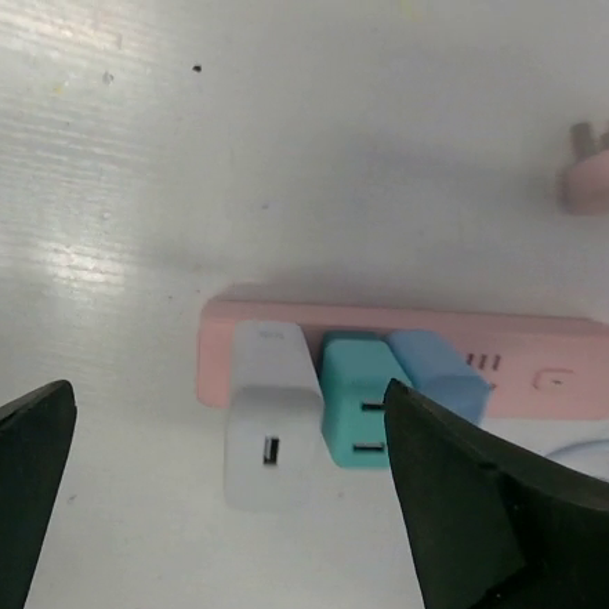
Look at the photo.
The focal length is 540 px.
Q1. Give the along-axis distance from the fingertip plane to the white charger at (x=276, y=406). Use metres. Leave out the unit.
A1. 0.014

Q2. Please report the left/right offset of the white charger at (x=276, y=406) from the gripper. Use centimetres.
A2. right 1.5

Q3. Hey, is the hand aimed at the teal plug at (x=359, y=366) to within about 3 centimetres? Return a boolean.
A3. false

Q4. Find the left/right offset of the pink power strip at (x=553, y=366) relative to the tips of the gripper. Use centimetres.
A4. right 14.4

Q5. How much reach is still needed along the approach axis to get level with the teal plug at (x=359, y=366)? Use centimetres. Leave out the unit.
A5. 4.0

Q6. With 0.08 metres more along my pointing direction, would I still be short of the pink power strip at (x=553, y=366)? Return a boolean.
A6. false

